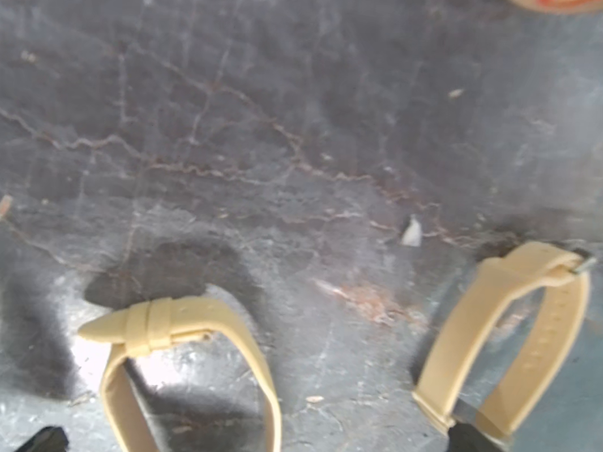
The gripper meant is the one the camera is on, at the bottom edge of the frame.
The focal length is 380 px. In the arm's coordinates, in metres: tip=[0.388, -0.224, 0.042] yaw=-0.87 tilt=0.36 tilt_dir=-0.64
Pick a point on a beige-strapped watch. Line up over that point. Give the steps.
Beige-strapped watch: pixel (129, 412)
Going straight down, the gripper lands at: (223, 372)
Error right in the image ≈ -0.029 m
Error up in the image ≈ 0.003 m
Image right, in the arm's axes = (cos(yaw), sin(yaw)) = (cos(-0.87), sin(-0.87)) = (0.645, -0.764)
Image up, in the arm's axes = (-sin(yaw), cos(yaw)) = (0.764, 0.645)
Move = error right * image right + error up * image up = -0.029 * (0.645, -0.764) + 0.003 * (0.764, 0.645) = (-0.016, 0.024) m
Target = tip + move = (0.388, -0.224) + (-0.016, 0.024) = (0.372, -0.200) m
Length of the move = sqrt((-0.016)^2 + 0.024^2) = 0.029 m
Lined up before the move (within 0.02 m)? 0.029 >= 0.02, so no
